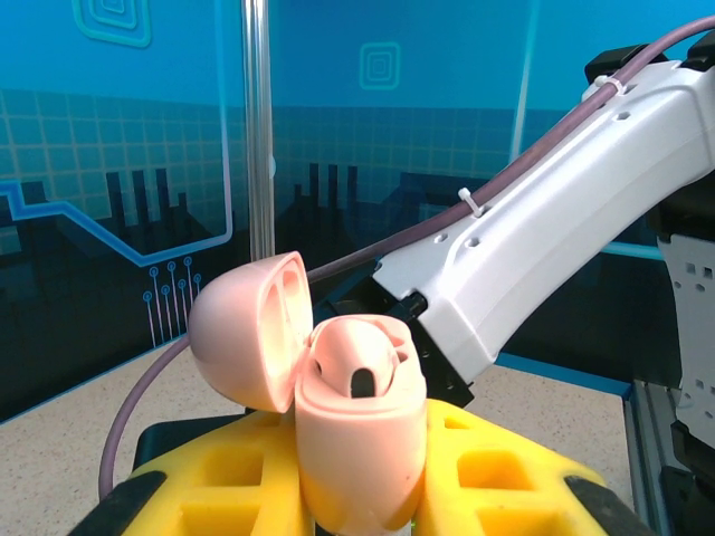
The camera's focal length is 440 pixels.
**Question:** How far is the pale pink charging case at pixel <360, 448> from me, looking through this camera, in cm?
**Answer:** 5.8

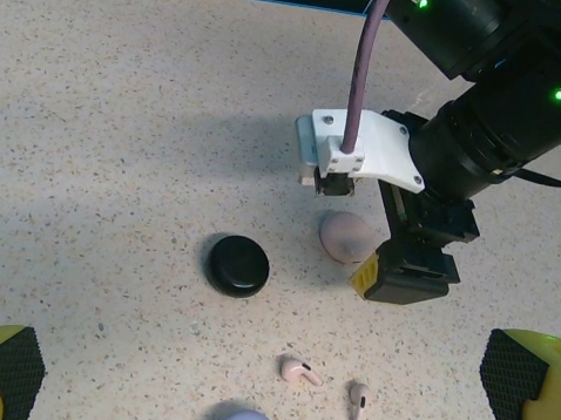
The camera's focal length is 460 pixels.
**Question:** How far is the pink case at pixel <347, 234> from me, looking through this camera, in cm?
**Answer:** 43.4

